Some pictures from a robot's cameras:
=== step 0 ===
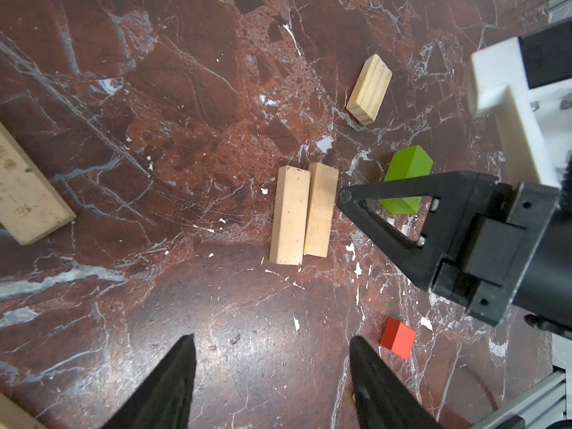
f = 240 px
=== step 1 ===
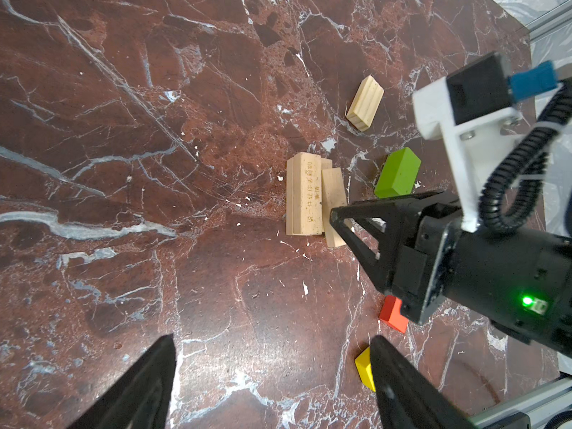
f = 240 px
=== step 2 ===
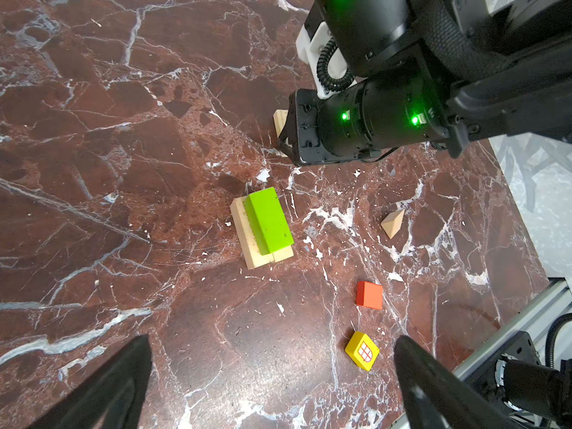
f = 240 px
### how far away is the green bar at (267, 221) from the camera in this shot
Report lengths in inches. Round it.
10 inches

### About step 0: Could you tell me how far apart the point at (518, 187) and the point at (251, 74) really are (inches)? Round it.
7 inches

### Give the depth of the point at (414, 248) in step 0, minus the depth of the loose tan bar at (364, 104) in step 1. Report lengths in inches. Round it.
-6 inches

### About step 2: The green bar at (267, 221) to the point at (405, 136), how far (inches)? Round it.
5 inches

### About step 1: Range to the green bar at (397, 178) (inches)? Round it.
12 inches

